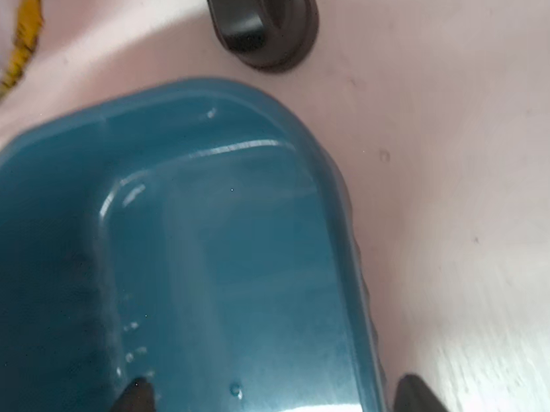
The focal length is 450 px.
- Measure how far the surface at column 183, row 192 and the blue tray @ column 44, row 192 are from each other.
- approximately 6.5 centimeters
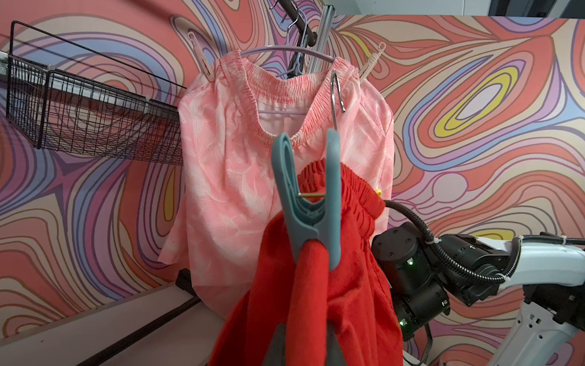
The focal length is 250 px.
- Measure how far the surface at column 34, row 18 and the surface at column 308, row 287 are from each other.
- approximately 59.5 centimeters
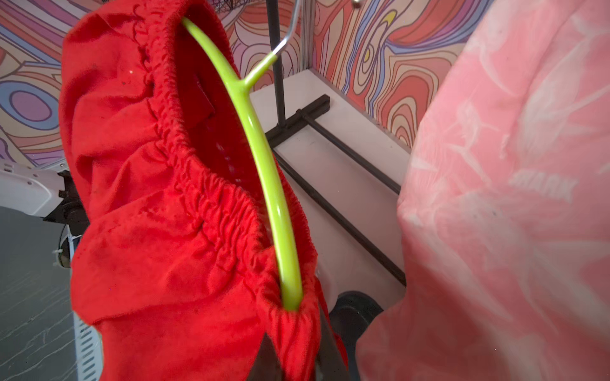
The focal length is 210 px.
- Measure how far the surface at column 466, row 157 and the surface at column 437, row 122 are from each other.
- approximately 4.8 centimeters
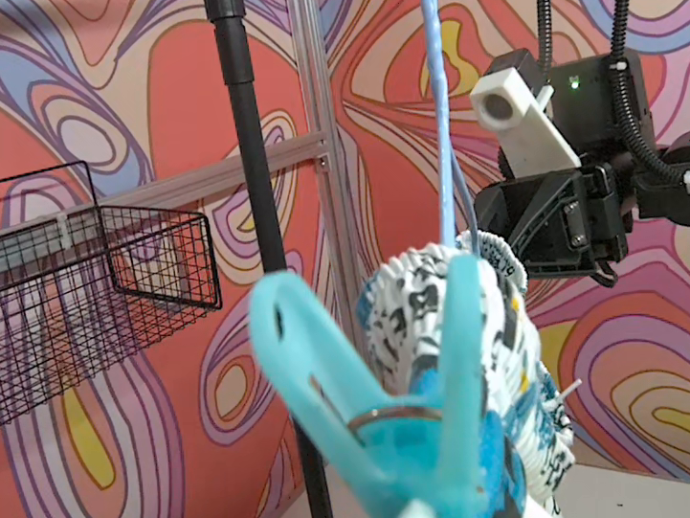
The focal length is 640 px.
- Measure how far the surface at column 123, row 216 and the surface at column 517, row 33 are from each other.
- approximately 51.3 centimeters
